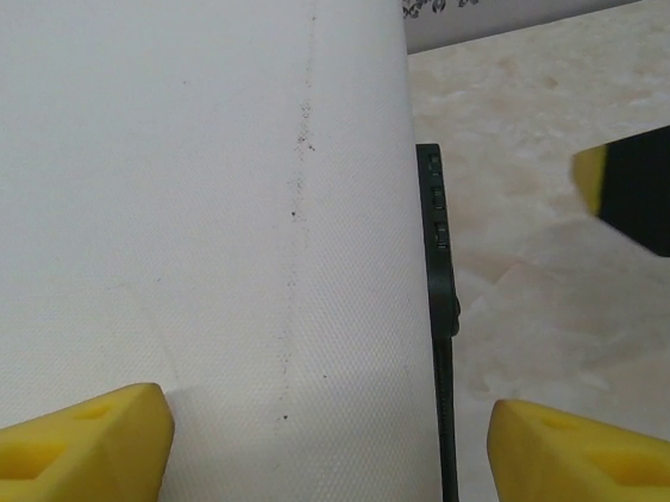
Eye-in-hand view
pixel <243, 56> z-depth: 5.7 inches
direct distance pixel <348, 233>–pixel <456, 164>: 11.1 inches
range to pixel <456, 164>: 14.7 inches
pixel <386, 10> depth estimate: 6.1 inches
